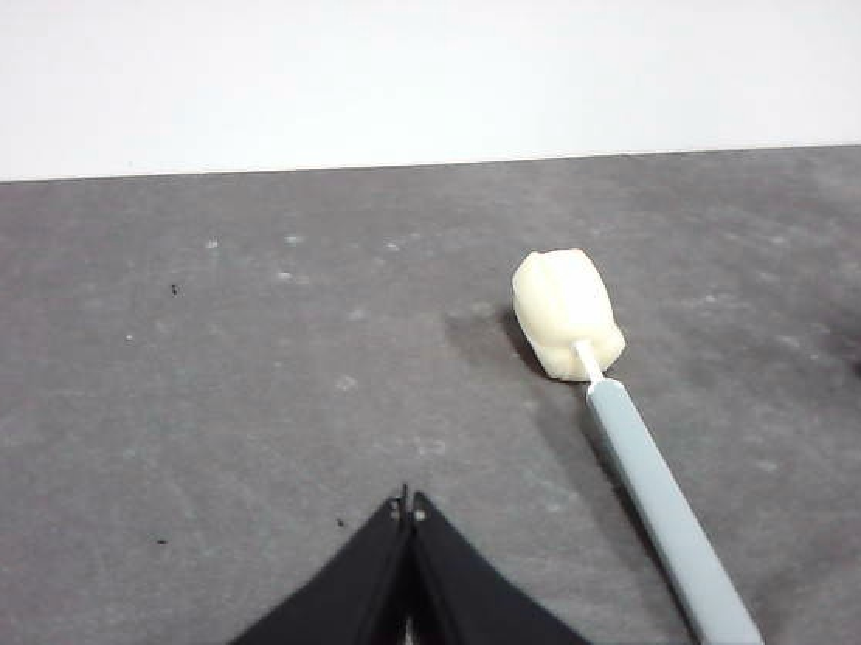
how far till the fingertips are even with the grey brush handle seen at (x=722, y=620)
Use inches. 3.4 inches forward.
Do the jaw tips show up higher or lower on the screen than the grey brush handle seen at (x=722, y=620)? Higher.
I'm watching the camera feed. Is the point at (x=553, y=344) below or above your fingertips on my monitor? Above.
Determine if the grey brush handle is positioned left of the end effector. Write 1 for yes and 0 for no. 0
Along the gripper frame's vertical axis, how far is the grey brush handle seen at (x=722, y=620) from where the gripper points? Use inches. 3.8 inches down.
